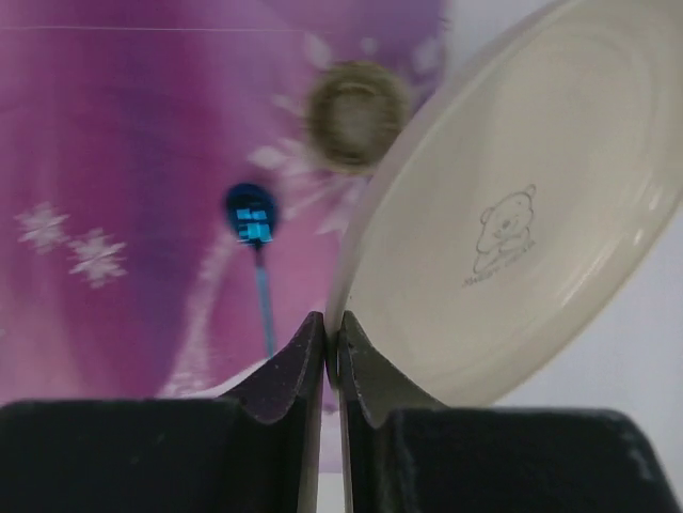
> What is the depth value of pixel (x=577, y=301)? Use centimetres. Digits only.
22.3
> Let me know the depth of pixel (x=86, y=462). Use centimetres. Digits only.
3.1
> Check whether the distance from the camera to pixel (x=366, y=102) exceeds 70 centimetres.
No.
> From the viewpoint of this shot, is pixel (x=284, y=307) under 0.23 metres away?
No.
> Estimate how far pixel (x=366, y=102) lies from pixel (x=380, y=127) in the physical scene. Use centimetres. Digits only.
2.0
